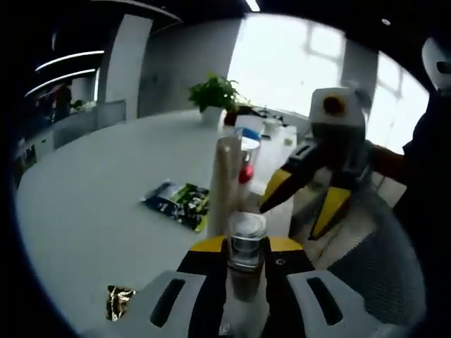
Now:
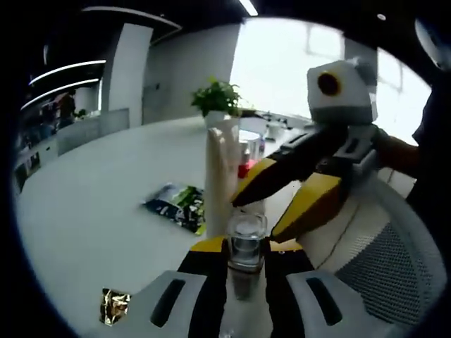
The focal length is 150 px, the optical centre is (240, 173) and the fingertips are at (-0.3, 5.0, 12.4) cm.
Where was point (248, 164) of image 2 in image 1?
[248, 169]
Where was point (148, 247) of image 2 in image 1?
[150, 244]
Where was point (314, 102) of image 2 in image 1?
[318, 119]
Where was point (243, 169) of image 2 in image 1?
[244, 174]
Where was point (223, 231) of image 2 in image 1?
[222, 231]
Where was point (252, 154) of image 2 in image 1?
[252, 160]
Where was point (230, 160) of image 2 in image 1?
[233, 167]
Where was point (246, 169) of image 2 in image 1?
[247, 174]
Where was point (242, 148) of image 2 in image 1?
[243, 155]
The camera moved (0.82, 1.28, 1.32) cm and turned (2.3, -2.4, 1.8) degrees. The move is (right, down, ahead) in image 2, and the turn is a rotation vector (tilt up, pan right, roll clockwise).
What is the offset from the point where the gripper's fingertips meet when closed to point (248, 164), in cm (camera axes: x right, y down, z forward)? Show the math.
Match in image 1: (248, 169)
Lens distortion: small
With the camera's turn undone = (248, 169) rotated by (-2.3, 2.4, -1.8) degrees = (254, 175)
Shift in y = 175 − 164 = 11 px
Pixels from centre = 175 − 173 = 2 px
Depth = (focal length × move down − pixels from centre × move ahead) ÷ shift = (150 × 1.28 − 2 × 1.32) ÷ 11 = (192 − 2.64) ÷ 11 = 189.36 ÷ 11 = 17.2 cm
Right of the camera = (x − centre x) × depth ÷ focal length = (248 − 240) × 17.2 ÷ 150 = 0.9 cm
Down from the camera = (y − centre y) × depth ÷ focal length = (164 − 173) × 17.2 ÷ 150 = -1.0 cm
From the fingertips = (right, down, depth) − fingertips = (0.9, -1.0, 17.2) − (-0.3, 5.0, 12.4) = (1.2, -6.0, 4.8) cm
Between the fingers? no
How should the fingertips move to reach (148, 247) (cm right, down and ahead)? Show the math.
Match in image 1: (150, 244)
Lens distortion: too large to triangulate
Depth by eye ≈ 18.1 cm
Right of the camera ≈ -14.4 cm
Down from the camera ≈ 11.6 cm
From the fingertips = (right, down, depth) − fingertips = (-14.4, 11.6, 18.1) − (-0.3, 5.0, 12.4) = (-14.1, 6.6, 5.7) cm
Between the fingers? no
